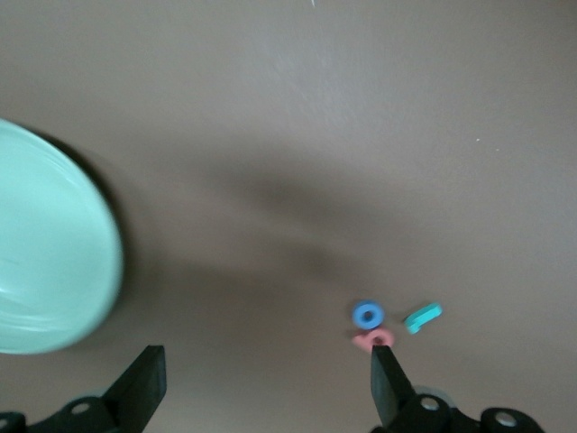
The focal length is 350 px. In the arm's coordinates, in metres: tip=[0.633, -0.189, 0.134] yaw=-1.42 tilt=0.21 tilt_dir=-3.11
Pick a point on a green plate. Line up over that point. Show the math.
Green plate: pixel (60, 245)
Going straight down, the gripper lands at: (283, 245)
Error right in the picture ≈ -0.190 m
Error up in the picture ≈ 0.003 m
Picture right, in the arm's axes = (cos(yaw), sin(yaw)) = (cos(-1.42), sin(-1.42)) = (0.150, -0.989)
Picture up, in the arm's axes = (-sin(yaw), cos(yaw)) = (0.989, 0.150)
Move = error right × picture right + error up × picture up = -0.190 × (0.150, -0.989) + 0.003 × (0.989, 0.150) = (-0.026, 0.188) m
Goal = tip + move = (0.633, -0.189) + (-0.026, 0.188) = (0.607, -0.001) m
Length of the move = √((-0.026)² + 0.188²) = 0.190 m
Lined up already (within 0.02 m)? 0.190 ≥ 0.02, so no
